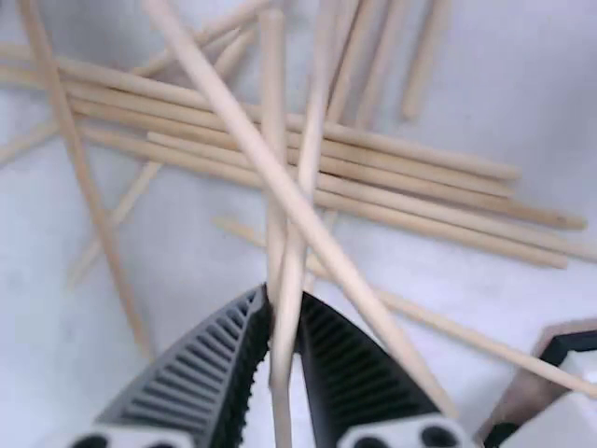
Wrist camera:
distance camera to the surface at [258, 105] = 0.150 meters
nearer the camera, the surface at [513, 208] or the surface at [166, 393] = the surface at [166, 393]
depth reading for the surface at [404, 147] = 0.151 meters
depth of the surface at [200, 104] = 0.152 meters
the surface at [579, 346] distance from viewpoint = 0.168 meters
